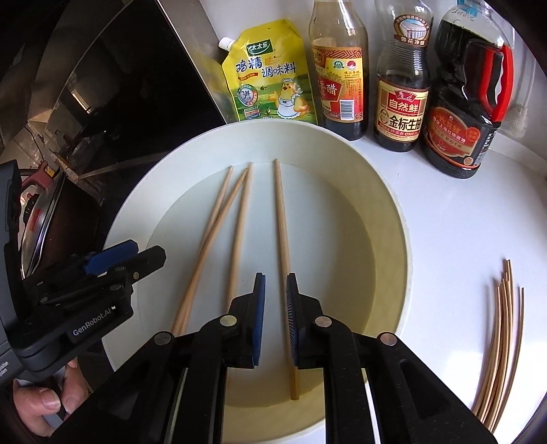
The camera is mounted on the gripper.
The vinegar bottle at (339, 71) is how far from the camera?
0.166 m

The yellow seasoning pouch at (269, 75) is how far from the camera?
0.239 m

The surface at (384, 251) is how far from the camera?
0.141 m

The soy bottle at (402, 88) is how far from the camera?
0.150 m

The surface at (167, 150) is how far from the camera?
0.356 m

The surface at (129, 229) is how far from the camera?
0.214 m

